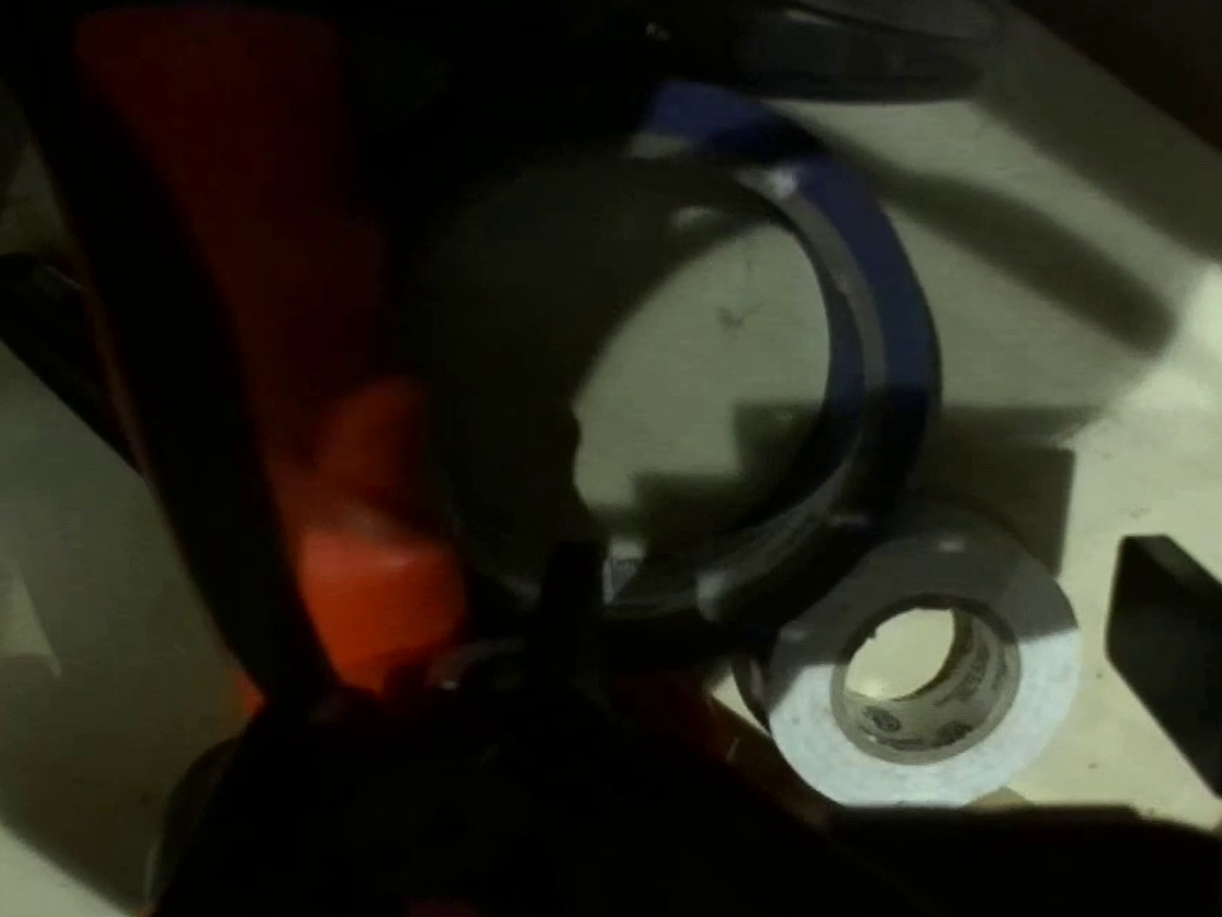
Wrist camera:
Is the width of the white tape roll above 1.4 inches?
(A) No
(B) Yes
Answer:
(B)
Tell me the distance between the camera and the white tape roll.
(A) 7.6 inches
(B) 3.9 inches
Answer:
(A)
